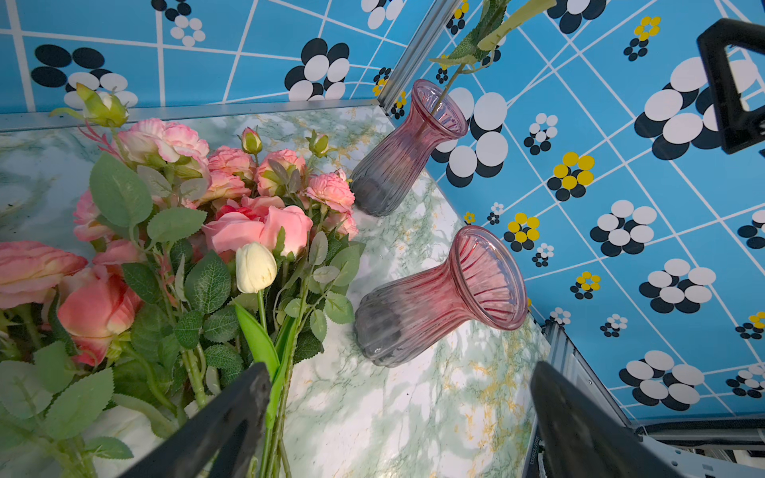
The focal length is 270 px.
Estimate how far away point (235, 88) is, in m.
0.461
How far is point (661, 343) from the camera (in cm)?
57.2
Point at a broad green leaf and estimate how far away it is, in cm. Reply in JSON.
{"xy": [120, 193], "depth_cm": 21.3}
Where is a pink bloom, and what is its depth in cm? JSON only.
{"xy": [328, 188], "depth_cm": 34.6}
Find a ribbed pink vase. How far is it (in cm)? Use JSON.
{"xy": [418, 307], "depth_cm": 28.8}
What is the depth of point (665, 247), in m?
0.517
